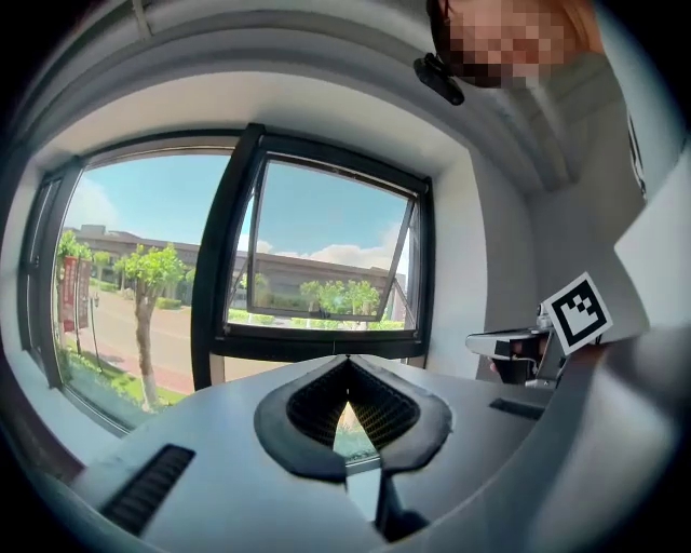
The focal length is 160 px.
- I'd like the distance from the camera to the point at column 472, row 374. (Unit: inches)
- 17.7 in
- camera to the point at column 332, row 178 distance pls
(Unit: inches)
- 29.7 in
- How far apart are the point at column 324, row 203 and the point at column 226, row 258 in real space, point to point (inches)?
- 19.9 in
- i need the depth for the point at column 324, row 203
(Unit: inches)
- 29.8 in
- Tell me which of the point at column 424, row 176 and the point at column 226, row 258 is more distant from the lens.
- the point at column 424, row 176
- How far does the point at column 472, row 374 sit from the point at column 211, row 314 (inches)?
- 36.0 in
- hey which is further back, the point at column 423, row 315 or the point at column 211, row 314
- the point at column 423, row 315
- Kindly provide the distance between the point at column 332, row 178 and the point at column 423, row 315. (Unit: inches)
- 31.6 in
